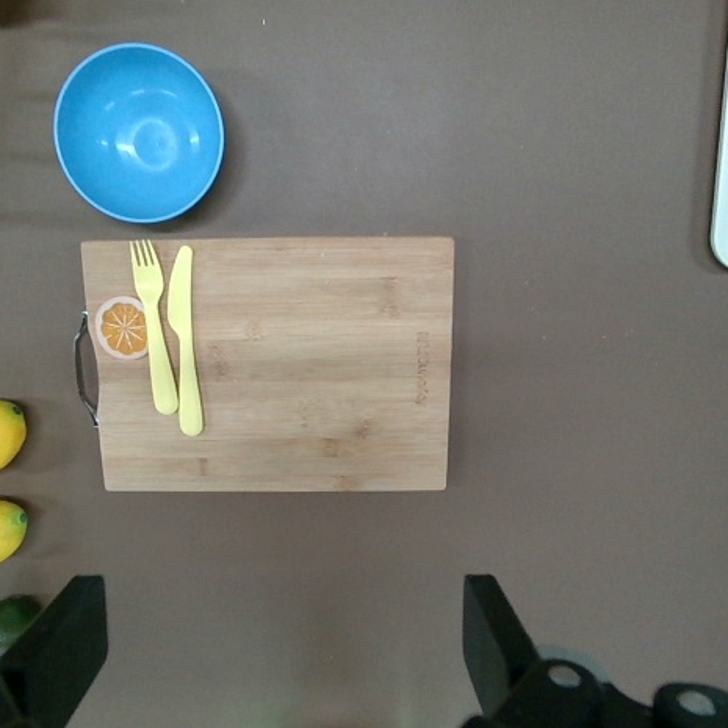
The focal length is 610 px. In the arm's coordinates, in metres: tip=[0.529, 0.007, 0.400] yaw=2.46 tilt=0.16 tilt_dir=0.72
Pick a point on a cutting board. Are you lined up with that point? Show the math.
Cutting board: pixel (324, 332)
Going straight down, the gripper lands at: (324, 319)
Gap right in the picture ≈ -0.001 m
Gap up in the picture ≈ -0.012 m
Picture right, in the arm's axes = (cos(yaw), sin(yaw)) = (cos(2.46), sin(2.46)) = (-0.777, 0.630)
Picture up, in the arm's axes = (-sin(yaw), cos(yaw)) = (-0.630, -0.777)
Move = gap right × picture right + gap up × picture up = -0.001 × (-0.777, 0.630) + (-0.012) × (-0.630, -0.777) = (0.008, 0.009) m
Target = tip + move = (0.529, 0.007) + (0.008, 0.009) = (0.537, 0.016) m
Length of the move = √(0.008² + 0.009²) = 0.012 m
Lined up (within 0.02 m)? 0.012 < 0.02, so yes
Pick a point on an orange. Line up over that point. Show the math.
Orange: pixel (119, 324)
Going straight down, the gripper lands at: (324, 319)
Gap right in the picture ≈ -0.184 m
Gap up in the picture ≈ -0.001 m
Picture right, in the arm's axes = (cos(yaw), sin(yaw)) = (cos(2.46), sin(2.46)) = (-0.777, 0.630)
Picture up, in the arm's axes = (-sin(yaw), cos(yaw)) = (-0.630, -0.777)
Move = gap right × picture right + gap up × picture up = -0.184 × (-0.777, 0.630) + (-0.001) × (-0.630, -0.777) = (0.144, -0.115) m
Target = tip + move = (0.529, 0.007) + (0.144, -0.115) = (0.673, -0.108) m
Length of the move = √(0.144² + (-0.115)²) = 0.184 m
Lined up to begin with (within 0.02 m)? 0.184 ≥ 0.02, so no
